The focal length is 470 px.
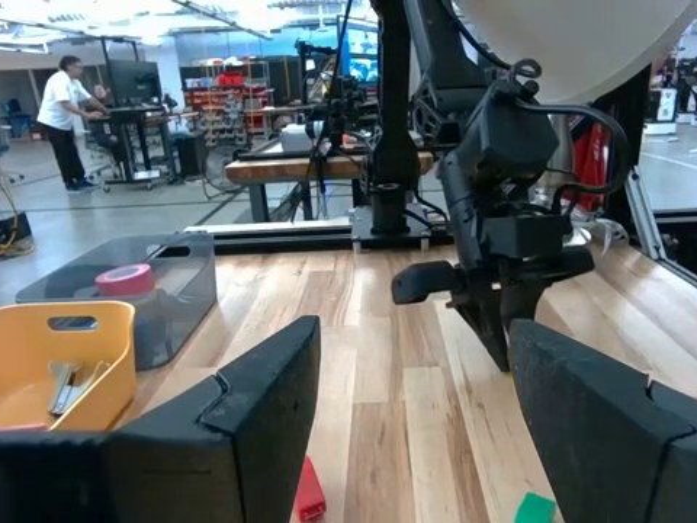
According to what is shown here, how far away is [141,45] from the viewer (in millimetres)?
4631

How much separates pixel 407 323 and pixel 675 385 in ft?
0.89

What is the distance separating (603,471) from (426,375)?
15.37 inches

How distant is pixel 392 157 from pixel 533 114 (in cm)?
35.3

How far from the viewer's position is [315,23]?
429.5 cm

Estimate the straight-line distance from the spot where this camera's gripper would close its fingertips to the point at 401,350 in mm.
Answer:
397

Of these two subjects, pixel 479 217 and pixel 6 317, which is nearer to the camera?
pixel 479 217

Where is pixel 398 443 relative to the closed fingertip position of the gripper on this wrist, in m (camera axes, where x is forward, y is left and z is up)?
(0.259, -0.024, -0.124)

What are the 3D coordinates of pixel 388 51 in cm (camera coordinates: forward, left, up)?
(60.3, -5.2, 27.0)

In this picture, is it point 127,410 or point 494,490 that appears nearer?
point 494,490

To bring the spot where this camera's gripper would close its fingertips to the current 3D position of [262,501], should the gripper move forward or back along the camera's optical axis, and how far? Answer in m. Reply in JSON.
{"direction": "back", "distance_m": 0.039}

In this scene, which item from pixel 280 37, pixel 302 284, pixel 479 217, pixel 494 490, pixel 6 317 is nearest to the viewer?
pixel 494 490

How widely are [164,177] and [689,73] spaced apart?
17.311 ft

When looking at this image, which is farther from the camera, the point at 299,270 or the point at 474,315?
the point at 299,270

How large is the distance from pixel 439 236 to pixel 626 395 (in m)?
0.74

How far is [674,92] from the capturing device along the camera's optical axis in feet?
14.28

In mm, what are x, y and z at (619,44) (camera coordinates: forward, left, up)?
(505, -303, 243)

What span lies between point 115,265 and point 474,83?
0.51 meters

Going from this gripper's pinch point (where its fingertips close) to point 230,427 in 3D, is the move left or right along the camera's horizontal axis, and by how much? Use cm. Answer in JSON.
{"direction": "left", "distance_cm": 3.1}

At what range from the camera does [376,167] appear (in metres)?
0.72

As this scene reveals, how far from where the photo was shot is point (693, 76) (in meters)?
4.28

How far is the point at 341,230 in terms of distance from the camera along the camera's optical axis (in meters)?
0.85

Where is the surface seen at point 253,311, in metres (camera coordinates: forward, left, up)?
(0.607, 0.120, -0.064)

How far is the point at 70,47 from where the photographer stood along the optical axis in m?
4.61

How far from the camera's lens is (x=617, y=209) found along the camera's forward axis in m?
0.75

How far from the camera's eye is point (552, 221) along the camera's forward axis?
0.37m

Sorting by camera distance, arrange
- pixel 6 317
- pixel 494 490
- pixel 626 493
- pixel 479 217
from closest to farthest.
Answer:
pixel 626 493 → pixel 494 490 → pixel 479 217 → pixel 6 317
